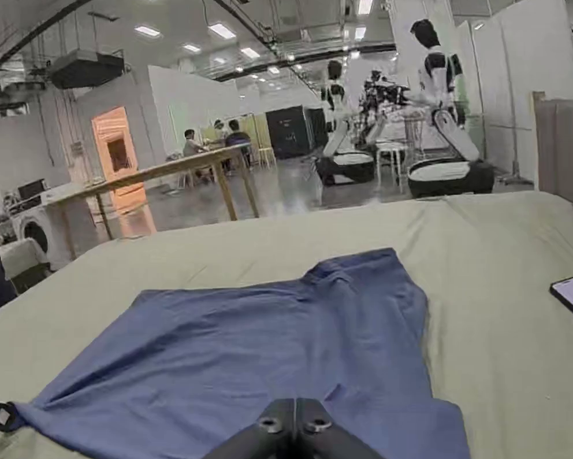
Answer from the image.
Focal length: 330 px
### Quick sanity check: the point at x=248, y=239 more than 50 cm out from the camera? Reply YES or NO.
YES

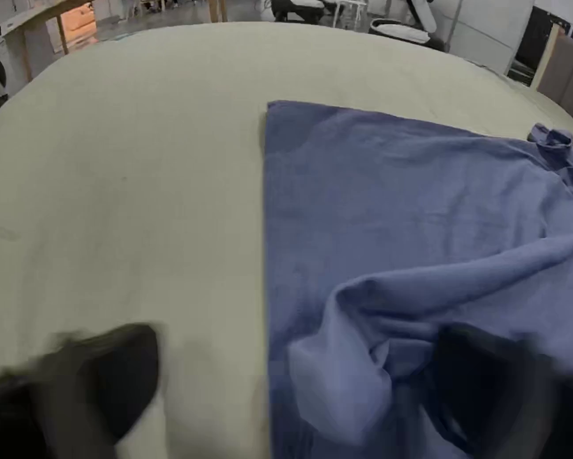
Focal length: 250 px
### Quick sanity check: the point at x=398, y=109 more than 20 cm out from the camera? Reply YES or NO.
YES

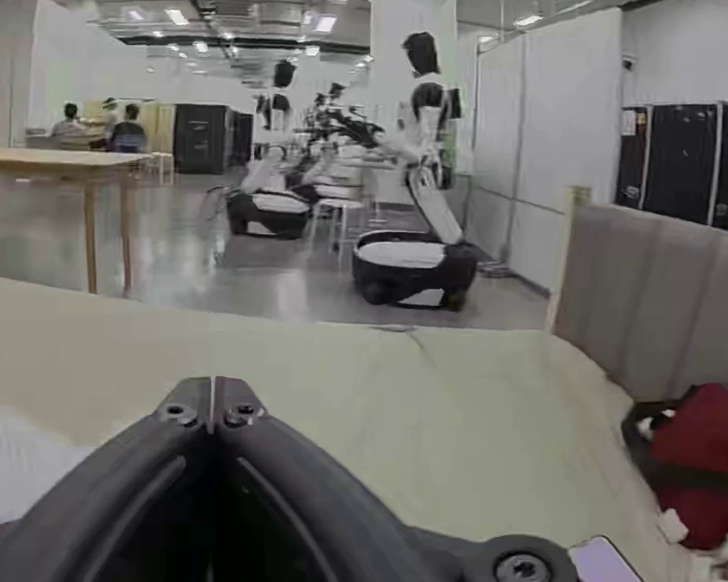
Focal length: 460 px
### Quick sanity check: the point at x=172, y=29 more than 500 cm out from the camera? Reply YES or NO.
YES

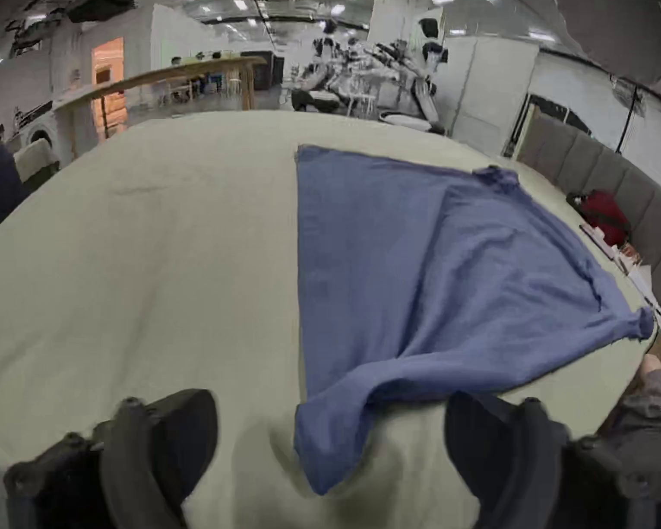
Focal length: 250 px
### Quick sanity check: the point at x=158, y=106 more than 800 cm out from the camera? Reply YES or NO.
NO

